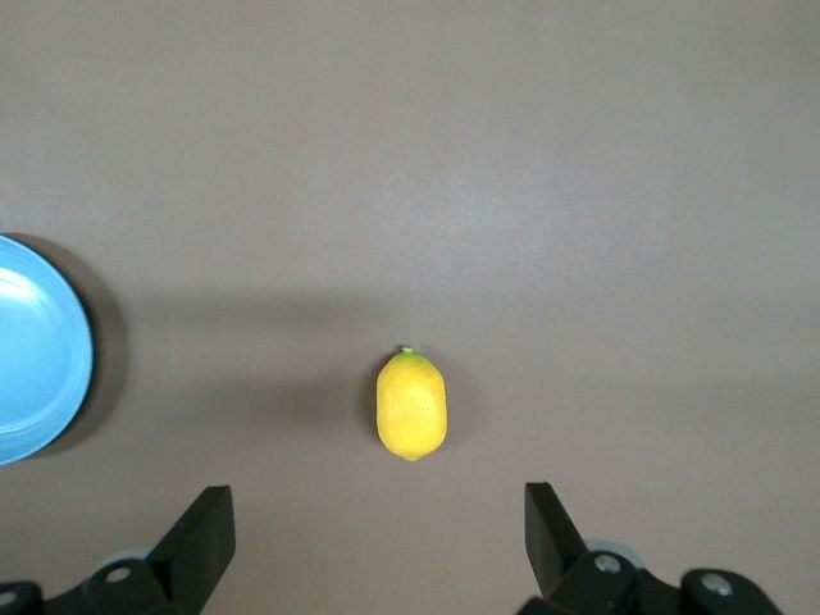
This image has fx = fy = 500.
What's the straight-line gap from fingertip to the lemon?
My estimate: 218 mm.
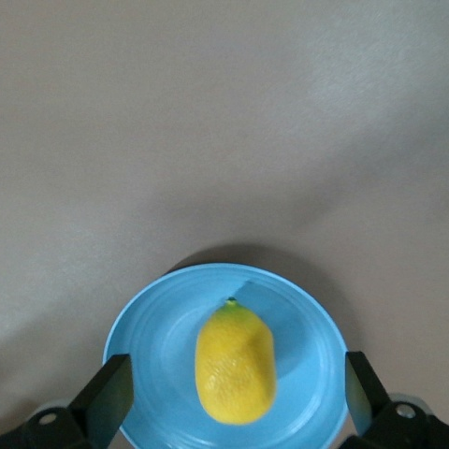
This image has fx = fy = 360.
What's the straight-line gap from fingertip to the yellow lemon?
My estimate: 85 mm.
